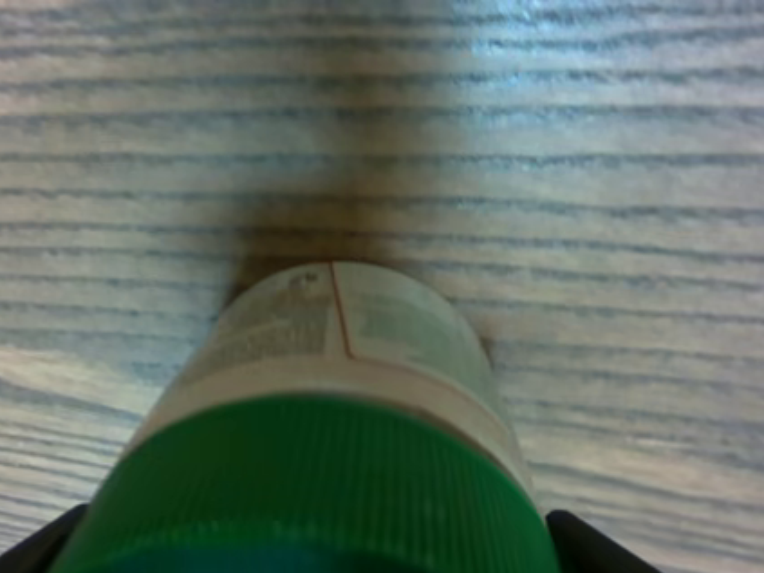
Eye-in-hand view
**Fingertips to the green ribbed lid @ (291,481), what's the distance, in m? A rough figure will do.**
About 0.04 metres.

